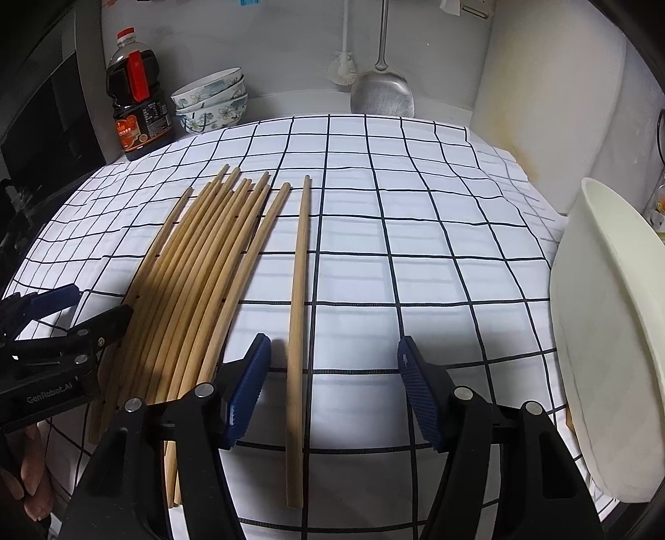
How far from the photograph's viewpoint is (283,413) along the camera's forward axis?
10.3cm

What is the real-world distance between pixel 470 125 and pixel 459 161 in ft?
0.72

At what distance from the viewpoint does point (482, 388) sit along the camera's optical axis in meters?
0.11

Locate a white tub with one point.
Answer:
(611, 332)

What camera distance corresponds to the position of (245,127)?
10.79 inches

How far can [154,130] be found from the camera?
0.923ft

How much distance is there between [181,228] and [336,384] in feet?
0.54

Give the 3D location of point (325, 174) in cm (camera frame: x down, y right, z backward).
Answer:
(-10.1, -0.8, -22.3)

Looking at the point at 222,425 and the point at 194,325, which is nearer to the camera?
the point at 222,425

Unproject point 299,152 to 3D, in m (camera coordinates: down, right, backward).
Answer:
(-0.143, -0.039, -0.252)

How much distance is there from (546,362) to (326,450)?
13.6cm

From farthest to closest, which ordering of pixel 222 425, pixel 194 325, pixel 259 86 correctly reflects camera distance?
pixel 259 86
pixel 194 325
pixel 222 425

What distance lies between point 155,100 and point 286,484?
490 millimetres

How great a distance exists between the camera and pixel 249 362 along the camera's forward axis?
90 mm

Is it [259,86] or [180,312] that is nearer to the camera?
[180,312]

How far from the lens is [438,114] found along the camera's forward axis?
36.2 cm

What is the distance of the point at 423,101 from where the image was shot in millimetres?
350

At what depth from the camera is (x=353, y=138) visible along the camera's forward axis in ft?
0.87
